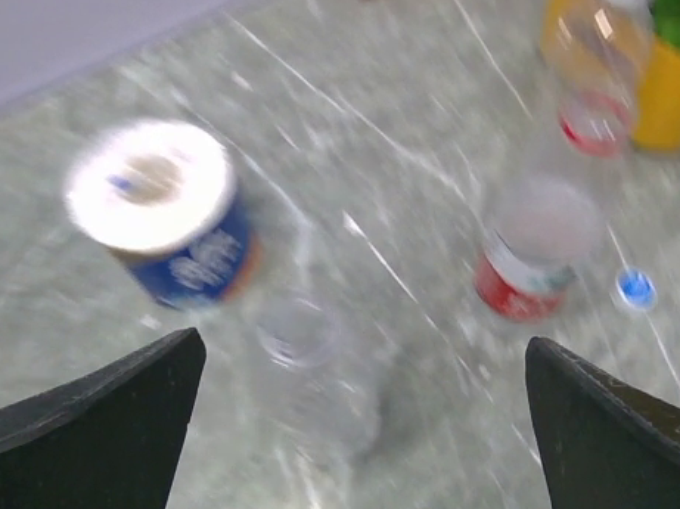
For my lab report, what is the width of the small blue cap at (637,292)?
0.031 m, roughly.

